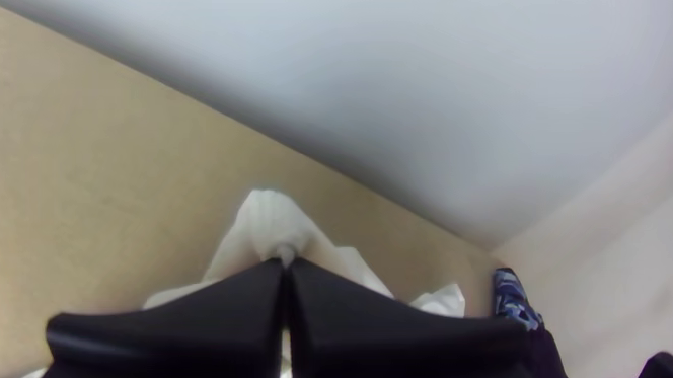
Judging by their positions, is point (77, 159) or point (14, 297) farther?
point (77, 159)

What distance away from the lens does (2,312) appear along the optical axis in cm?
10.9

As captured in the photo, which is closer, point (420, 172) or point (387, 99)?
point (387, 99)

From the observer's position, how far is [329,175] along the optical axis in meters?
0.409

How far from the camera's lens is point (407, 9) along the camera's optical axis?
1.432ft

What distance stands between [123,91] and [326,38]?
0.983ft

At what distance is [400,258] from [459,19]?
0.351m

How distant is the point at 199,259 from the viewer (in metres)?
0.225

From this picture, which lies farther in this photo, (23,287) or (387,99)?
(387,99)

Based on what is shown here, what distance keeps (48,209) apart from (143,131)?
10.8 cm

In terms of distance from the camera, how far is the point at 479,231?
1.019 m

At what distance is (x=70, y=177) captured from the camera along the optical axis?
17.8cm

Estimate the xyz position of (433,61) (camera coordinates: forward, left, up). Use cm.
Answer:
(51.1, -15.7, 19.7)

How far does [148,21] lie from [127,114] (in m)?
0.240

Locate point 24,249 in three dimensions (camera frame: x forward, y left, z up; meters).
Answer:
(0.135, 0.170, -0.037)

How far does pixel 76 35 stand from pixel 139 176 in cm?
34.8

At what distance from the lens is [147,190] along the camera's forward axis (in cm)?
22.2

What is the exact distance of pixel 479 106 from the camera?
0.600 m

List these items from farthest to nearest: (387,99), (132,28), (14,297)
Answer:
1. (387,99)
2. (132,28)
3. (14,297)

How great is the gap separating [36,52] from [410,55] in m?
0.480

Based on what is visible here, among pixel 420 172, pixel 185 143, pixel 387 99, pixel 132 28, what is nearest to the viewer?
pixel 185 143

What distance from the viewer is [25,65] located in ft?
0.587

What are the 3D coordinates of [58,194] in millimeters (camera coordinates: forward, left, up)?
(167, 170, -5)
